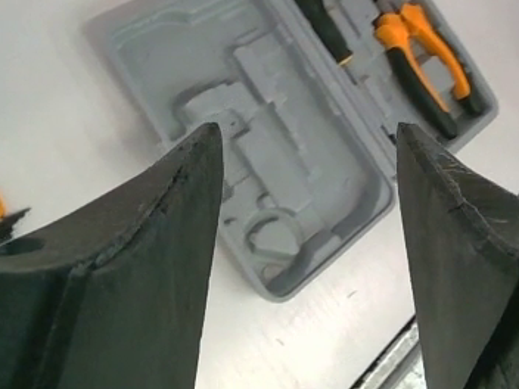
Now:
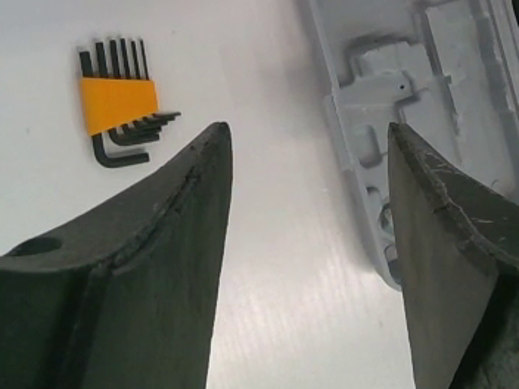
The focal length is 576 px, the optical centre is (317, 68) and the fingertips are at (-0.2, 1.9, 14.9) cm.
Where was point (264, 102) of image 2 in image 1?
[109, 174]
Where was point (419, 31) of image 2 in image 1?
[235, 72]
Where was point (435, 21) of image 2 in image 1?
[246, 58]
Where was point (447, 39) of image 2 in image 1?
[261, 70]
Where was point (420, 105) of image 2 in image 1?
[253, 134]
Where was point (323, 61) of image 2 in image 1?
[150, 122]
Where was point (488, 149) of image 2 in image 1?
[331, 154]
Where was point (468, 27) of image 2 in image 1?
[279, 55]
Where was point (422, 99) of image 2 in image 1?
[253, 128]
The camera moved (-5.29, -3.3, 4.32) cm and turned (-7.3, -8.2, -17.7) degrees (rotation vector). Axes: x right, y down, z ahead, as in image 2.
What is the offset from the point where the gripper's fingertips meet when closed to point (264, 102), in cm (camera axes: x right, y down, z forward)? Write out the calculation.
Same point in image 1: (109, 174)
Lens distortion: small
With the camera's turn undone = (109, 174) rotated by (7.3, 8.2, 17.7) degrees = (188, 45)
Shift in x = 188 − 264 = -76 px
Pixels from centre = 188 − 317 = -129 px
Depth = (focal length × move right − pixels from centre × move ahead) ÷ shift = (576 × (-5.29) − (-129) × 4.32) ÷ (-76) = (-3047.04 − (-557.28)) ÷ (-76) = -2489.76 ÷ (-76) = 32.8 cm
Right of the camera = (x − centre x) × depth ÷ focal length = (264 − 317) × 32.8 ÷ 576 = -3.0 cm
Down from the camera = (y − centre y) × depth ÷ focal length = (102 − 68) × 32.8 ÷ 576 = 1.9 cm
From the fingertips = (right, down, depth) − fingertips = (-3.0, 1.9, 32.8) − (-0.2, 1.9, 14.9) = (-2.8, 0.0, 17.9) cm
Between the fingers? no
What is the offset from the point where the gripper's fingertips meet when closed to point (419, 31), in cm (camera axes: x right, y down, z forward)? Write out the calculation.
Same point in image 1: (235, 72)
Lens distortion: small
With the camera's turn undone = (235, 72) rotated by (7.3, 8.2, 17.7) degrees = (330, -13)
Shift in x = 330 − 419 = -89 px
Pixels from centre = 330 − 317 = 13 px
Depth = (focal length × move right − pixels from centre × move ahead) ÷ shift = (576 × (-5.29) − 13 × 4.32) ÷ (-89) = (-3047.04 − 56.16) ÷ (-89) = -3103.2 ÷ (-89) = 34.9 cm
Right of the camera = (x − centre x) × depth ÷ focal length = (419 − 317) × 34.9 ÷ 576 = 6.2 cm
Down from the camera = (y − centre y) × depth ÷ focal length = (31 − 68) × 34.9 ÷ 576 = -2.2 cm
From the fingertips = (right, down, depth) − fingertips = (6.2, -2.2, 34.9) − (-0.2, 1.9, 14.9) = (6.4, -4.1, 20.0) cm
Between the fingers? no
